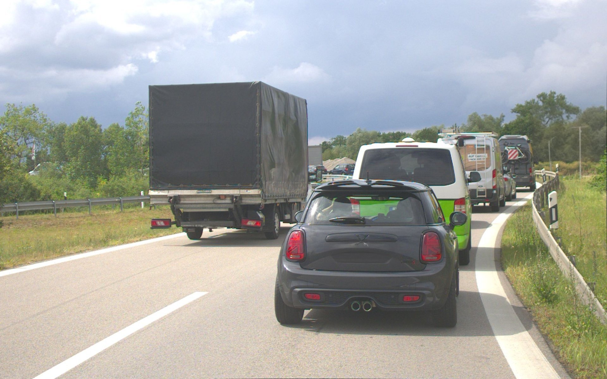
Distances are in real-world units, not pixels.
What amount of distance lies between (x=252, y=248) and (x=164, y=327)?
1033 centimetres

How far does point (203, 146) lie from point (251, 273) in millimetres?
5763

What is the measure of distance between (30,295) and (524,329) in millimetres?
6242

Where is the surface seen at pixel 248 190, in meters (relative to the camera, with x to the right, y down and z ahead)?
(-1.05, 0.09, 21.11)

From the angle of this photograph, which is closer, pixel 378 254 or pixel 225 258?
pixel 378 254

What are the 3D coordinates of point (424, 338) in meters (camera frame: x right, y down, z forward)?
(1.13, 1.39, 9.97)

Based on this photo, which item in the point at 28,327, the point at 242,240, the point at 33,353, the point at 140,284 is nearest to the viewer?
the point at 33,353

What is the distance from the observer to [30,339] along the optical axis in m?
9.79

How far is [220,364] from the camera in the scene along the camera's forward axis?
8.55 metres

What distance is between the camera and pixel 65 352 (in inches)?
357

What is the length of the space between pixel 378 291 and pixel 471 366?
156cm

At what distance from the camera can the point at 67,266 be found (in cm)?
1739

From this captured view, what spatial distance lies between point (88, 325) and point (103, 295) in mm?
2633

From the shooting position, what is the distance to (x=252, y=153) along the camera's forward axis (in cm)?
2093

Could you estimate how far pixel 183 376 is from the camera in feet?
26.4

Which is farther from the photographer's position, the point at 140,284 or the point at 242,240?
the point at 242,240

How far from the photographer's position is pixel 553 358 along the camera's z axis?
349 inches

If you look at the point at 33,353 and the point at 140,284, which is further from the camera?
the point at 140,284

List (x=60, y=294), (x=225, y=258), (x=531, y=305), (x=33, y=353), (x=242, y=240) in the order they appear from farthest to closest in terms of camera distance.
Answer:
(x=242, y=240) > (x=225, y=258) > (x=60, y=294) > (x=531, y=305) > (x=33, y=353)

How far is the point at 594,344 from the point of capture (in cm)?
886

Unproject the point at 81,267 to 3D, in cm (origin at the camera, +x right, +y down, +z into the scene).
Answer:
(-348, 129, 1710)

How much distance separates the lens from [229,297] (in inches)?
512

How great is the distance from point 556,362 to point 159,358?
3.21m
